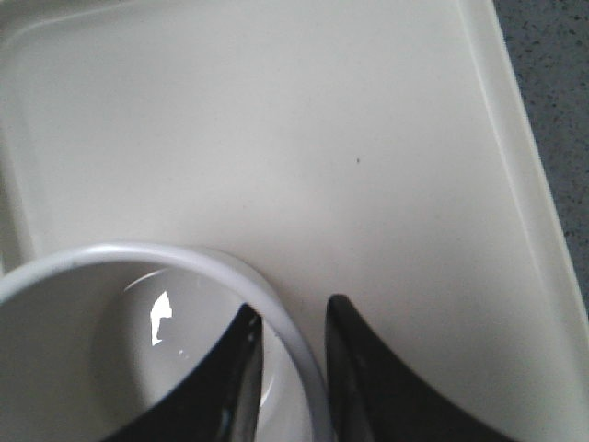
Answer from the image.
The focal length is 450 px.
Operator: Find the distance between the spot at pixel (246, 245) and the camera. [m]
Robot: About 0.181 meters.
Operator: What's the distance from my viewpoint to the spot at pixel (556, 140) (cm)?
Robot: About 19.1 centimeters.
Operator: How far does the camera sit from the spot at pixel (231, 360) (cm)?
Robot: About 9.0 centimeters.
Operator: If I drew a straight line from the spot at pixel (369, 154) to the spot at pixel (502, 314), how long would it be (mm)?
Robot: About 84 millimeters.
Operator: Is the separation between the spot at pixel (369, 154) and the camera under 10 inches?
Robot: Yes.
